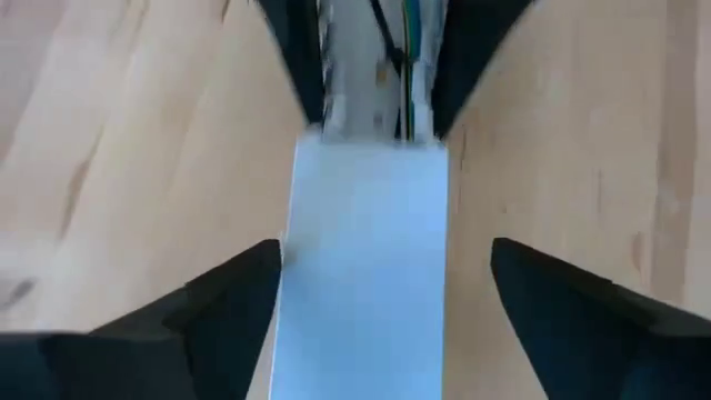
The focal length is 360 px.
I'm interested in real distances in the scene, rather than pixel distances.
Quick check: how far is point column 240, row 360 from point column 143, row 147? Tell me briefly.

Looks like 138 mm.

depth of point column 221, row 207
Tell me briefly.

169 mm from the camera.

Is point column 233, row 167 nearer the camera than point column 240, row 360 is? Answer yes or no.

No.

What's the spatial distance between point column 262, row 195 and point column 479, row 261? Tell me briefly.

About 102 mm.

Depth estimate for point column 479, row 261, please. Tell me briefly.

Maybe 158 mm.

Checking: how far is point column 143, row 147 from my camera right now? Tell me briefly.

About 176 mm from the camera.

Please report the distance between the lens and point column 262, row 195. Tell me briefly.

Looks like 169 mm.

